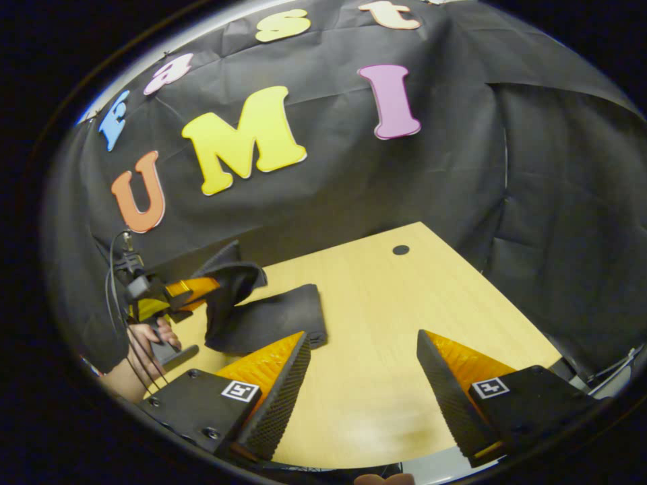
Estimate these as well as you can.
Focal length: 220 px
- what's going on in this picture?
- a fisheye view of a gripper's two jaws over a table with some folded dark fabric on it, while a hand holds another gripper at the left and big letters hang on the cloth behind.
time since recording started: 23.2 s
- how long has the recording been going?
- 23.2 s
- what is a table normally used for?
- putting things on or working at
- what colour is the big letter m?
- the letter m is yellow.
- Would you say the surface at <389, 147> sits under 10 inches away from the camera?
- no
